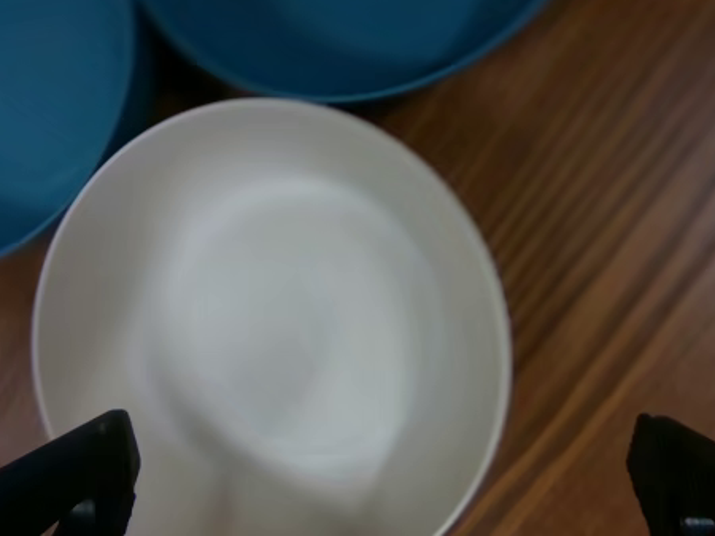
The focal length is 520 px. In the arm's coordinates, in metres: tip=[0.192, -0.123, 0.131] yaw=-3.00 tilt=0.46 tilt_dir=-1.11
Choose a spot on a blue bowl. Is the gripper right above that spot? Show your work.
Blue bowl: at (316, 32)
Going straight down, the gripper lands at: (442, 328)
Offset right in the picture ≈ -0.062 m
Offset up in the picture ≈ 0.139 m
Picture right, in the arm's axes = (cos(yaw), sin(yaw)) = (cos(-3.00), sin(-3.00)) = (-0.990, -0.141)
Picture up, in the arm's axes = (-sin(yaw), cos(yaw)) = (0.141, -0.990)
Move = offset right × picture right + offset up × picture up = -0.062 × (-0.990, -0.141) + 0.139 × (0.141, -0.990) = (0.081, -0.129) m
New position = tip + move = (0.192, -0.123) + (0.081, -0.129) = (0.273, -0.252) m
Distance to move = √(0.081² + (-0.129)²) = 0.152 m
Lined up (within 0.02 m)? 0.152 ≥ 0.02, so no
